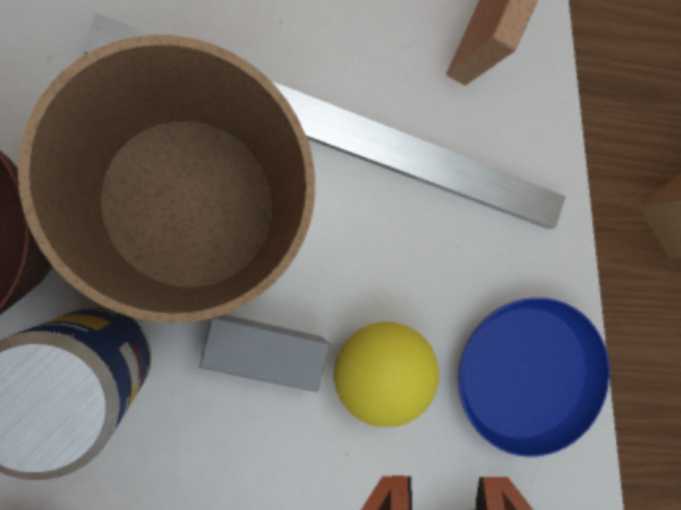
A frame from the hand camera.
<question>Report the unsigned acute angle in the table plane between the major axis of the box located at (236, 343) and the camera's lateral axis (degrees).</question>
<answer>14 degrees.</answer>
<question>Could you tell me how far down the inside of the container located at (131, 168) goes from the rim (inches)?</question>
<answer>4.9 inches.</answer>
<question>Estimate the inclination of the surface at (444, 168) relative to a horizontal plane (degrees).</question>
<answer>0 degrees.</answer>
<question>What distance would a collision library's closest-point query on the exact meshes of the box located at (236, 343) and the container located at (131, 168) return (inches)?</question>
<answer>0.3 inches.</answer>
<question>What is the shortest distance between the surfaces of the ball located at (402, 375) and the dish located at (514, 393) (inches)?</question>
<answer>0.7 inches.</answer>
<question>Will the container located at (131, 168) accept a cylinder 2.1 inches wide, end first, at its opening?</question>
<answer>Yes.</answer>
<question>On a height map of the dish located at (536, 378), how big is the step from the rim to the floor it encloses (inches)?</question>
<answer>0.6 inches.</answer>
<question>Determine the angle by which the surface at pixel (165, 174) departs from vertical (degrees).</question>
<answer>90 degrees.</answer>
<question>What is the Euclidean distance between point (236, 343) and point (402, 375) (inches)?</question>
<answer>3.3 inches.</answer>
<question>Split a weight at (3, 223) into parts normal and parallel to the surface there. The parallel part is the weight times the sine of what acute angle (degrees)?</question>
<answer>0 degrees.</answer>
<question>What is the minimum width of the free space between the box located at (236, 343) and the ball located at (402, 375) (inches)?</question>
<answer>0.3 inches.</answer>
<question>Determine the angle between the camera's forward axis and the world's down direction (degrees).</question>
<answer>9 degrees.</answer>
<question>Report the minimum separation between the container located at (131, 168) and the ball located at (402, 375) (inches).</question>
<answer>2.3 inches.</answer>
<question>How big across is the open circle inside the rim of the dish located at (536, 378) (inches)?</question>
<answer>3.6 inches.</answer>
